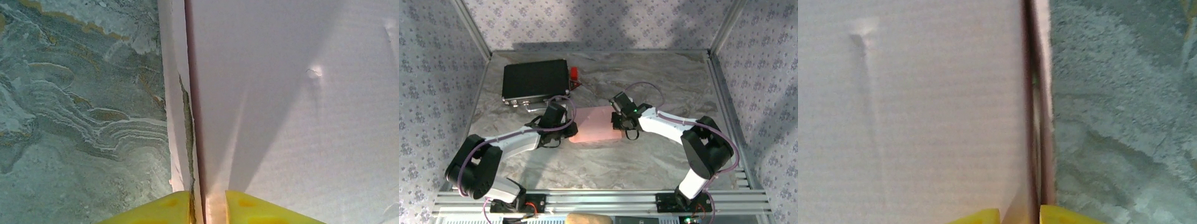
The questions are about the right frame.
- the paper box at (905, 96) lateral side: Left
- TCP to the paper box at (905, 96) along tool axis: 31 millimetres
